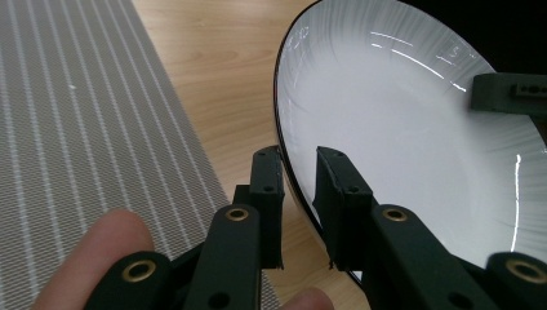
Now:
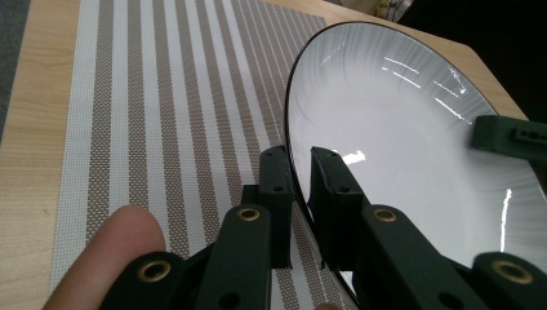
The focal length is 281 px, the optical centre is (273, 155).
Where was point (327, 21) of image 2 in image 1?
out of view
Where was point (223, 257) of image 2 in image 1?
on the gripper
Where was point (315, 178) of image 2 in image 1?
on the gripper
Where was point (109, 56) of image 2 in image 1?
out of view
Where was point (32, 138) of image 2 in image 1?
out of view
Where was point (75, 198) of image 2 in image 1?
out of view
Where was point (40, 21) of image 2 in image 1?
out of view
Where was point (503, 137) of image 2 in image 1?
moved
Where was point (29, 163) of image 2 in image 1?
out of view
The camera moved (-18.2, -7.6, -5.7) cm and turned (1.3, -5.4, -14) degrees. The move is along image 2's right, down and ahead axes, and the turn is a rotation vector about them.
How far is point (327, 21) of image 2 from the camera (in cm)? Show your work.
Match in image 1: out of view, so can't triangulate
Depth ≈ 42.0 cm
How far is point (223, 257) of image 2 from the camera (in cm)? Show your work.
Match in image 1: it moves with the camera, so can't triangulate
Depth ≈ 5.6 cm
